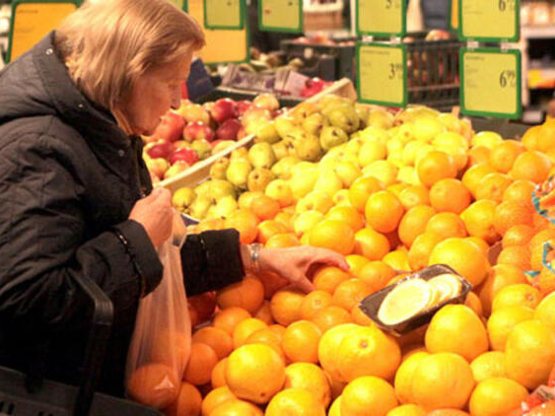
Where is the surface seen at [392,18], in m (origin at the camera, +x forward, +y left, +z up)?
(3.64, -0.54, 0.88)

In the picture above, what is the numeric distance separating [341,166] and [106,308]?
70.5 inches

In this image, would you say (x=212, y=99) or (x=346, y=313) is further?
(x=212, y=99)

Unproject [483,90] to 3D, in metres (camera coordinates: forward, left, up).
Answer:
(3.32, -0.87, 0.50)

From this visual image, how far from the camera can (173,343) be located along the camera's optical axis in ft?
6.35

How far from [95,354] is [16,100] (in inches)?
22.9

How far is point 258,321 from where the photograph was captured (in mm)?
2168

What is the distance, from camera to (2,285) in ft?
5.19

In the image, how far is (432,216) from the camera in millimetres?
2474

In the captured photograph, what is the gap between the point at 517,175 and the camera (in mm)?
2539

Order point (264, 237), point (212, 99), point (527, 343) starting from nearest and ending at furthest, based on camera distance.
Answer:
point (527, 343)
point (264, 237)
point (212, 99)

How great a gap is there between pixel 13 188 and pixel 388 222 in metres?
1.29

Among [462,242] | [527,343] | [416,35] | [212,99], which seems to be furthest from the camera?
[416,35]

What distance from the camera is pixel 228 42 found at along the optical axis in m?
5.23

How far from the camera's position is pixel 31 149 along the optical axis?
163cm

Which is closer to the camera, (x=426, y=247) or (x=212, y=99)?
(x=426, y=247)

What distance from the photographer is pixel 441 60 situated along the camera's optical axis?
5.37 metres

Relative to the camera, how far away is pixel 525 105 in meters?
8.37

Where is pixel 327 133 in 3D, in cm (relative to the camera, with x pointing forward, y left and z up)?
(371, -24, 35)

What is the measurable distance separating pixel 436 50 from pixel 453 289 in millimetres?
3697

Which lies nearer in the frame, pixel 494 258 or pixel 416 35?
pixel 494 258

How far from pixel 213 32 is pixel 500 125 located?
7.10ft

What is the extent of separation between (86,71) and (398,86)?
226 cm
